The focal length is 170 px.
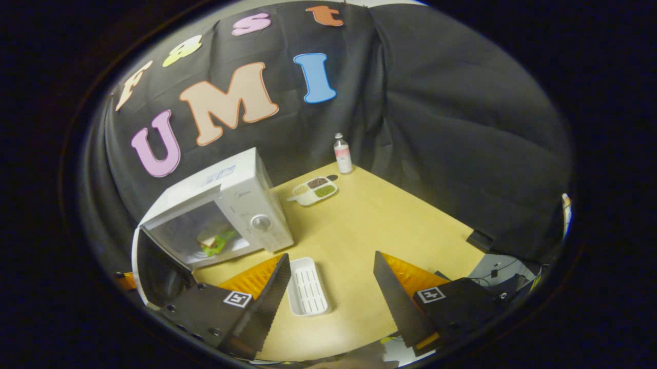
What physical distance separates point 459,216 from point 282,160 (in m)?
0.994

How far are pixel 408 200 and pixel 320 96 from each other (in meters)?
0.587

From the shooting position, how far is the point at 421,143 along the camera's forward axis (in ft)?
2.364

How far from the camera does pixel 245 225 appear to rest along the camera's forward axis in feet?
1.063

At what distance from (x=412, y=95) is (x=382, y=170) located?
1.740 ft

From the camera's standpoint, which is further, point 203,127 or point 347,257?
point 203,127

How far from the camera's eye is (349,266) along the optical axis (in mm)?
329

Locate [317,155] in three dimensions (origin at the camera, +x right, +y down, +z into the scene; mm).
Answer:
(-46, -183, 754)

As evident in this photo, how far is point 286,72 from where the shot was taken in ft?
1.581

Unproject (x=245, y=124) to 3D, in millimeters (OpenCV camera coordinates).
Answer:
(-326, -293, 539)

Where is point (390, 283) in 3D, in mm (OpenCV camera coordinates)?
(45, 76, 93)

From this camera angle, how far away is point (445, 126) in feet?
1.847

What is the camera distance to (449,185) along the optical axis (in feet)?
2.270

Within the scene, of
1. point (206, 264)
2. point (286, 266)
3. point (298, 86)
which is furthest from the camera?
point (298, 86)

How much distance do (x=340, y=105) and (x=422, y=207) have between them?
0.594 m

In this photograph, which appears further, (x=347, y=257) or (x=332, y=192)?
(x=332, y=192)

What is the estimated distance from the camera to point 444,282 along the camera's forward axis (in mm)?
71

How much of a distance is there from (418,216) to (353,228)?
0.185 metres

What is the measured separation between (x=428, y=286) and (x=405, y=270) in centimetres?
2.7

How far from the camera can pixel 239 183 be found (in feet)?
0.917

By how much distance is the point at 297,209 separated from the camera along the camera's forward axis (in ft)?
1.815

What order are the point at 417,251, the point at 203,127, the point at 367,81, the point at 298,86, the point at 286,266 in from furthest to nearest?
1. the point at 367,81
2. the point at 298,86
3. the point at 203,127
4. the point at 417,251
5. the point at 286,266

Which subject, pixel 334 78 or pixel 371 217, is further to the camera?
pixel 334 78
